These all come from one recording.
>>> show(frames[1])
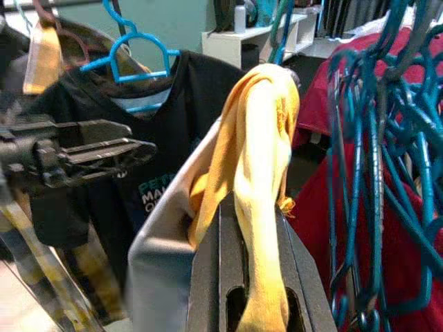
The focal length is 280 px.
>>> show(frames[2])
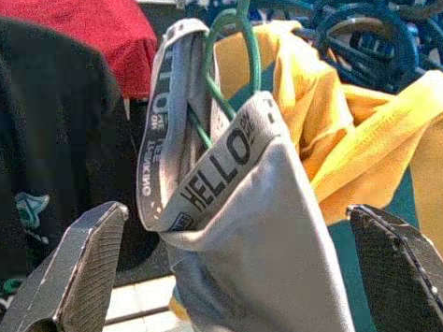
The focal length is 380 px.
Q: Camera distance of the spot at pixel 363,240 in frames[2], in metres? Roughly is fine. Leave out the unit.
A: 0.10
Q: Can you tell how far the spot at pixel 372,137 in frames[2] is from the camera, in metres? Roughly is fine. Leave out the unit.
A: 0.21
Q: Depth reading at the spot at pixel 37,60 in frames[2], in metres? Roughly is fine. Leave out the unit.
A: 0.31
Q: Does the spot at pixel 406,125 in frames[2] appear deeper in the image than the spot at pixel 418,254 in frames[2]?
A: yes
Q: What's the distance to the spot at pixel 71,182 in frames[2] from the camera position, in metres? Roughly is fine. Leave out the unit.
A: 0.36
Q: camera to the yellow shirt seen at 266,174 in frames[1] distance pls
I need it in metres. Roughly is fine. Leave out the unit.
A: 0.08
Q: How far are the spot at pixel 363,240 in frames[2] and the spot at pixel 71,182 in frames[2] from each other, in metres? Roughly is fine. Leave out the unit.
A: 0.32
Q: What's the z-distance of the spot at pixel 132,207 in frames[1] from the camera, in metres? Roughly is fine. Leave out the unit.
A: 0.51
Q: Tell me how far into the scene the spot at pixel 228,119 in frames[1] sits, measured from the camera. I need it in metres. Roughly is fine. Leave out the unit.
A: 0.12
